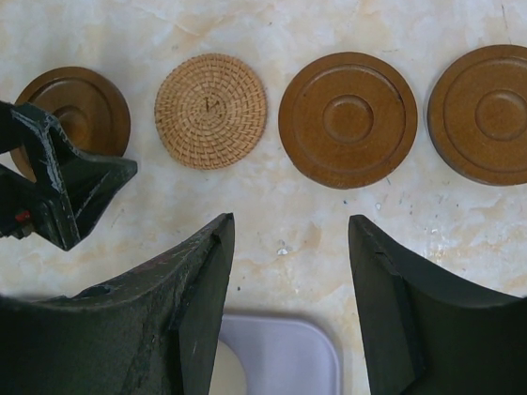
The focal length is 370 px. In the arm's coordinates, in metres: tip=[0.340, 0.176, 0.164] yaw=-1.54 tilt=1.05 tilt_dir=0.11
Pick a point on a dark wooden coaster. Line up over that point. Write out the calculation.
Dark wooden coaster: pixel (505, 111)
Going straight down, the gripper lands at: (317, 229)
Offset right in the image ≈ 0.146 m
Offset up in the image ≈ 0.091 m
Image right, in the arm's axes = (cos(yaw), sin(yaw)) = (cos(-1.54), sin(-1.54)) = (0.031, -1.000)
Image up, in the arm's axes = (-sin(yaw), cos(yaw)) = (1.000, 0.031)
Move = offset right × image right + offset up × image up = 0.146 × (0.031, -1.000) + 0.091 × (1.000, 0.031) = (0.096, -0.143) m
Goal = tip + move = (0.340, 0.176) + (0.096, -0.143) = (0.436, 0.033) m
Distance to move = √(0.096² + (-0.143)²) = 0.172 m
Lined up already (within 0.02 m)? 0.172 ≥ 0.02, so no
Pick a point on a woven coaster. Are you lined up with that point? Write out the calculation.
Woven coaster: pixel (211, 103)
Going straight down, the gripper lands at: (317, 229)
Offset right in the image ≈ -0.088 m
Offset up in the image ≈ 0.103 m
Image right, in the arm's axes = (cos(yaw), sin(yaw)) = (cos(-1.54), sin(-1.54)) = (0.031, -1.000)
Image up, in the arm's axes = (-sin(yaw), cos(yaw)) = (1.000, 0.031)
Move = offset right × image right + offset up × image up = -0.088 × (0.031, -1.000) + 0.103 × (1.000, 0.031) = (0.100, 0.091) m
Goal = tip + move = (0.340, 0.176) + (0.100, 0.091) = (0.440, 0.267) m
Distance to move = √(0.100² + 0.091²) = 0.135 m
Lined up (within 0.02 m)? 0.135 ≥ 0.02, so no
